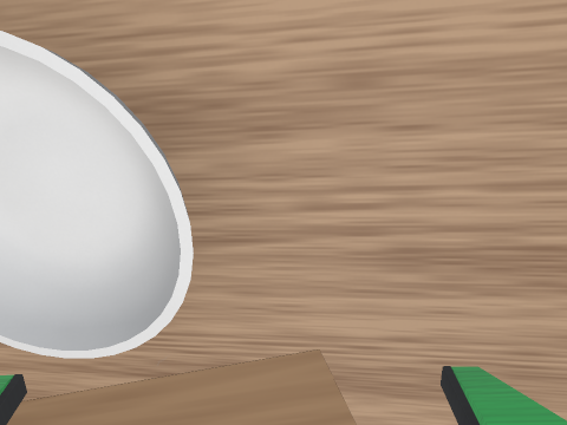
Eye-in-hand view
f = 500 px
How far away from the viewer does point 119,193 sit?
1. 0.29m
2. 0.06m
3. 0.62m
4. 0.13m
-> 4
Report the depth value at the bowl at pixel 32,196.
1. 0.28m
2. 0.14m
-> 2
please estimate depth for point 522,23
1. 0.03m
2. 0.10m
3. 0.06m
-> 2
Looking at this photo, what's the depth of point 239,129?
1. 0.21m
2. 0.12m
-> 2
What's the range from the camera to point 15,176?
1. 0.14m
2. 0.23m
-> 1
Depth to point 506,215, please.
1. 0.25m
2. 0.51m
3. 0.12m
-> 3
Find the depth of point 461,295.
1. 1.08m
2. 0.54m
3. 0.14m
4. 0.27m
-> 3
